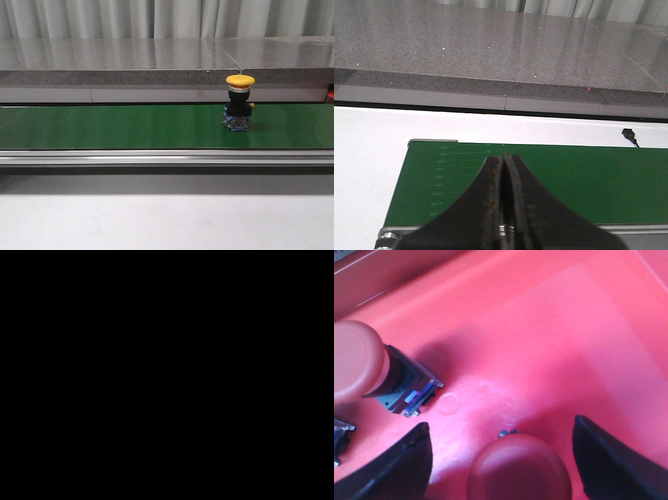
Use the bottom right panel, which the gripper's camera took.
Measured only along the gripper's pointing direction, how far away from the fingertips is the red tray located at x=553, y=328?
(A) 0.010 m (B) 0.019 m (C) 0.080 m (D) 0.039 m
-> C
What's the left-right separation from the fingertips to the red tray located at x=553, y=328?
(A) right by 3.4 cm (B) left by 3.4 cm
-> A
